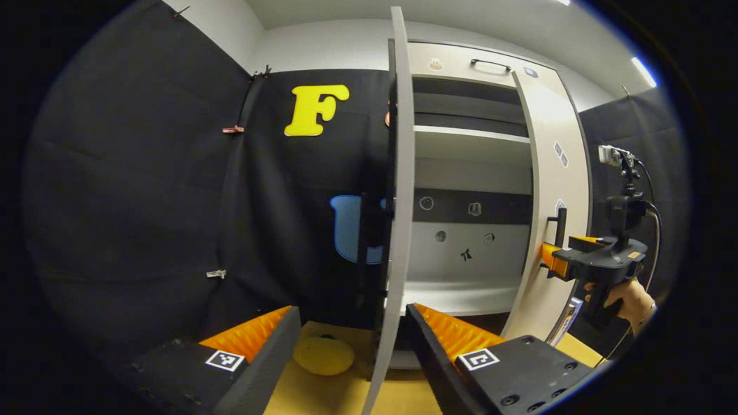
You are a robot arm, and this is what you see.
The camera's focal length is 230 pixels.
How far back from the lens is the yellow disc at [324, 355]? Close to 0.59 m.
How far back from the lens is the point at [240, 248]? Close to 0.91 m.
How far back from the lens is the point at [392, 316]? Close to 0.19 m.
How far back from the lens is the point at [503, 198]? Close to 0.68 m.
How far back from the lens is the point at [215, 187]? Close to 0.80 m.
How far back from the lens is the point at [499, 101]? Close to 0.51 m.
